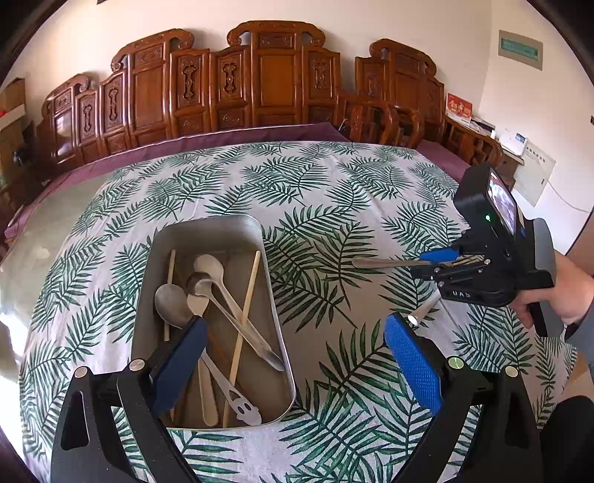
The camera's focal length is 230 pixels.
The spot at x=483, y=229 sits 0.134 m from the camera.
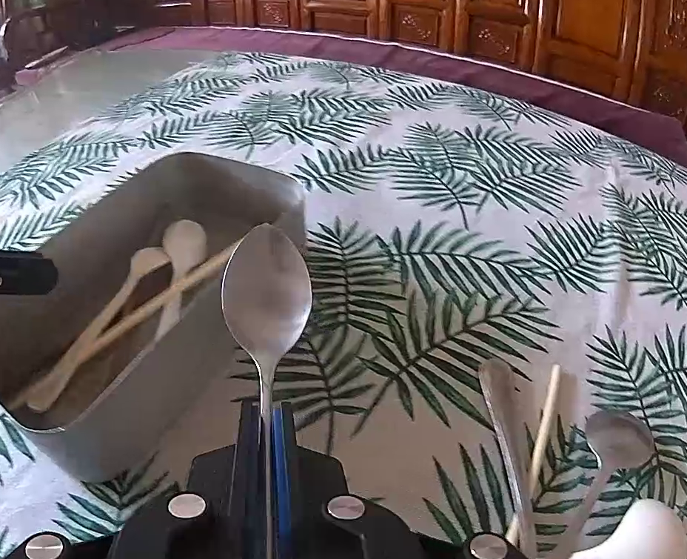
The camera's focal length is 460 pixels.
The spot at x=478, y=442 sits 0.209 m from the camera.
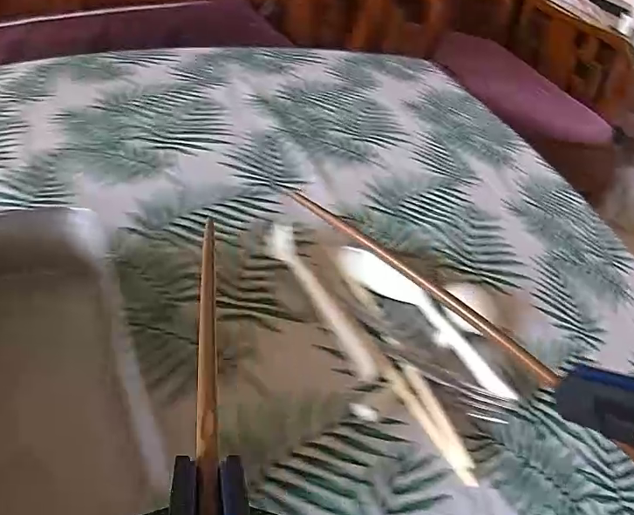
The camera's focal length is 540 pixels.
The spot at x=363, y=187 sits 0.489 m from the camera.
